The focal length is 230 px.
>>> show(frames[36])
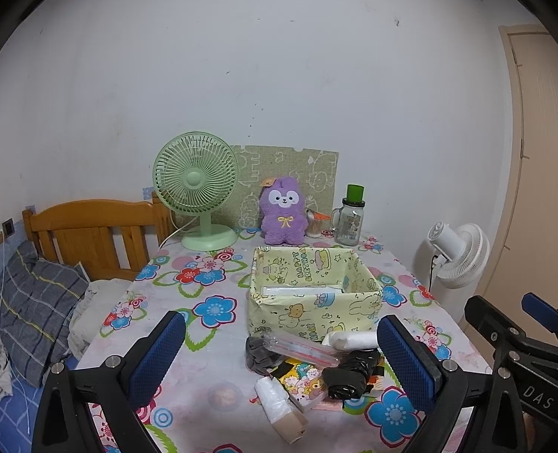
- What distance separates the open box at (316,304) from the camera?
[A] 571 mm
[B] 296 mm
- [B] 296 mm
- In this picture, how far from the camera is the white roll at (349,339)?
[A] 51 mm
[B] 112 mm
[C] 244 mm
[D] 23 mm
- [C] 244 mm
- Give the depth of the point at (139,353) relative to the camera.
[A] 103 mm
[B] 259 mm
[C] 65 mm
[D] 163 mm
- [C] 65 mm
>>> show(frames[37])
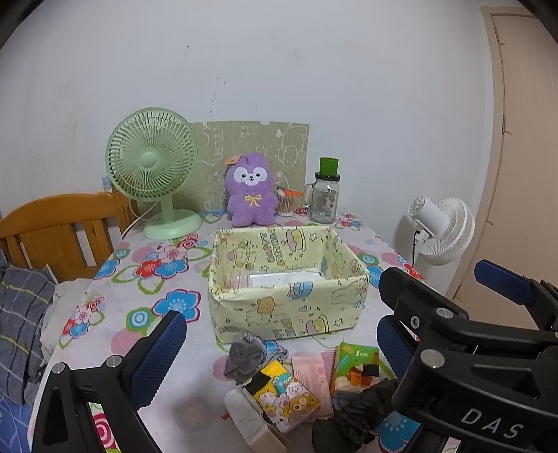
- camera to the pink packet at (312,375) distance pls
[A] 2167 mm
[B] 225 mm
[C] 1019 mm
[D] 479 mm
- [B] 225 mm
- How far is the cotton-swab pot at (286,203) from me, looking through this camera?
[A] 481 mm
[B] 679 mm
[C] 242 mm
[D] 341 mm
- [B] 679 mm
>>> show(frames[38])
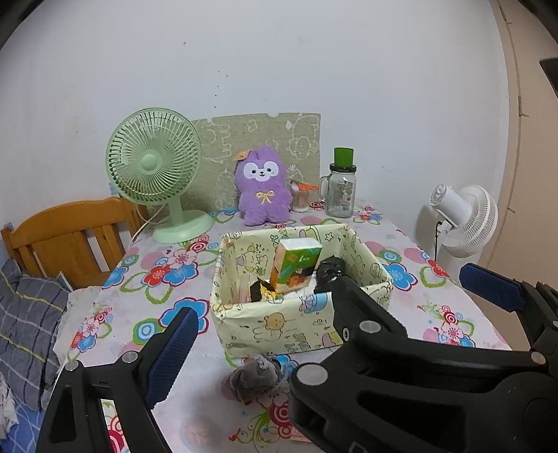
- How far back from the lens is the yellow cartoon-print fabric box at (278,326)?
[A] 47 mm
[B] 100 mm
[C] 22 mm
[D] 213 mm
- [D] 213 mm
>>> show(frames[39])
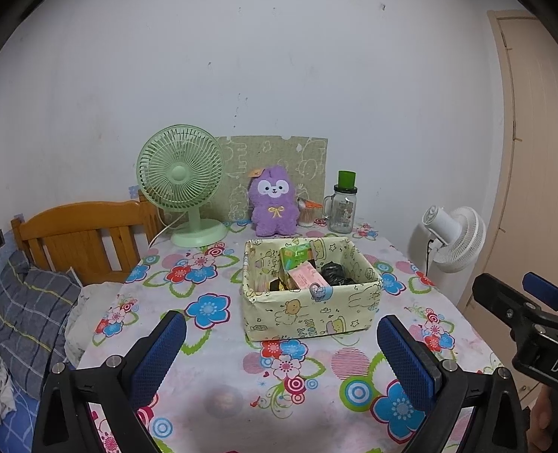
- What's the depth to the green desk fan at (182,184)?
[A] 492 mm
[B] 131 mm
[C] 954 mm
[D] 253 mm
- [A] 492 mm
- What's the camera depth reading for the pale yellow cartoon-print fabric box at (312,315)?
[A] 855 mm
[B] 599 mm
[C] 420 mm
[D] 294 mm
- [D] 294 mm
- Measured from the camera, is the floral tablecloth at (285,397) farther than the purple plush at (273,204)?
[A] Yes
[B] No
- [B] No
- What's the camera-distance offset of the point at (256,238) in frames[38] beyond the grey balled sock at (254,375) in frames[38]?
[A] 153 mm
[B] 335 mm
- [A] 153 mm
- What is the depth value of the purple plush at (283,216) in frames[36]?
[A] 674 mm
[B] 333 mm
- [A] 674 mm
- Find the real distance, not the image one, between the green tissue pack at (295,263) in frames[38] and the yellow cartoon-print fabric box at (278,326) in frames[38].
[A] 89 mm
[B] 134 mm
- [A] 89 mm
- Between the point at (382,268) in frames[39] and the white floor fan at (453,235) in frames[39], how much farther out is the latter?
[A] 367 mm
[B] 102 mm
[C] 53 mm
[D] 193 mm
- [D] 193 mm
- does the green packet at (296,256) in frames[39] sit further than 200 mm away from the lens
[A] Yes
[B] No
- [A] Yes
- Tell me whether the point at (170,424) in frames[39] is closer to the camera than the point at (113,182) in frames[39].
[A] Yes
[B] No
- [A] Yes
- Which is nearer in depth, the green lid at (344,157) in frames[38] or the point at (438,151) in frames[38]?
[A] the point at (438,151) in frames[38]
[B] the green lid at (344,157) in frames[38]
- [B] the green lid at (344,157) in frames[38]
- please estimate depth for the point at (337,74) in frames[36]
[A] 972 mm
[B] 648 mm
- [B] 648 mm
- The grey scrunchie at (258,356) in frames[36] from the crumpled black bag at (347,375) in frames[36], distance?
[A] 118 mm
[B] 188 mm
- [A] 118 mm
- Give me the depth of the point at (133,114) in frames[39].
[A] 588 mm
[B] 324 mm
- [A] 588 mm
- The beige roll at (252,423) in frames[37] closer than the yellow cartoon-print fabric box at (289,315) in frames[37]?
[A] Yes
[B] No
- [A] Yes
